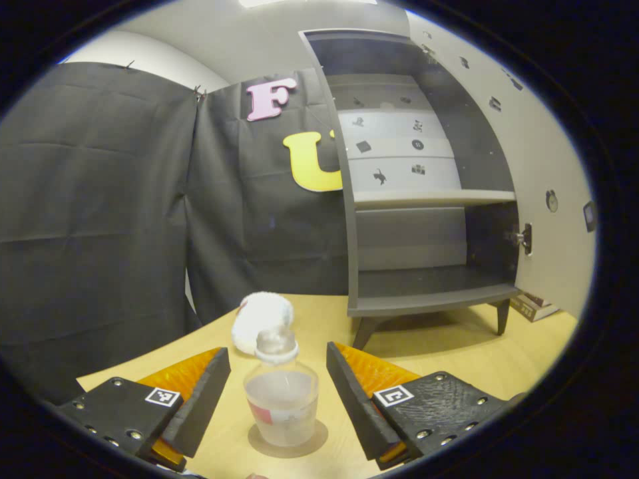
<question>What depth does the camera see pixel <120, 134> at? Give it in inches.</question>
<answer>Around 19.7 inches.</answer>
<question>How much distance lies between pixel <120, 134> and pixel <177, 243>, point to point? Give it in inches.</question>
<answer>Around 26.3 inches.</answer>
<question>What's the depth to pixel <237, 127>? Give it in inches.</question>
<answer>Around 34.7 inches.</answer>
